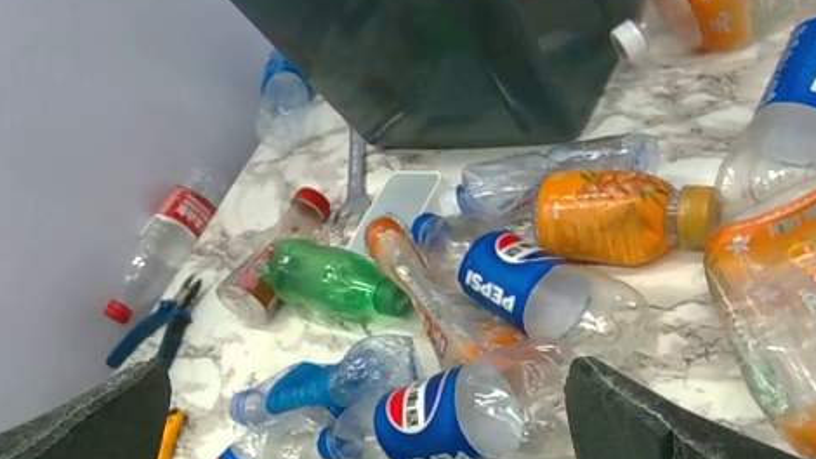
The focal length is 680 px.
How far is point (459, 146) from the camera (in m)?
0.664
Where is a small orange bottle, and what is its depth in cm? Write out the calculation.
Location: (625, 219)
Endpoints: (535, 218), (717, 218)
Size in the image = 717 - 535 = 182 px
Real size ≈ 11.7 cm
Distance from the camera = focal length * real size / size in the image = 680 * 11.7 / 182 = 43.7 cm
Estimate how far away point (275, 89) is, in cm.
88.9
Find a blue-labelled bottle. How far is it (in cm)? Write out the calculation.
Location: (572, 306)
Endpoints: (507, 320), (539, 249)
Size in the image = sqrt((539 - 507)^2 + (320 - 249)^2) = 78 px
Real size ≈ 5.3 cm
Distance from the camera = focal length * real size / size in the image = 680 * 5.3 / 78 = 46.2 cm
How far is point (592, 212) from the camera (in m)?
0.456
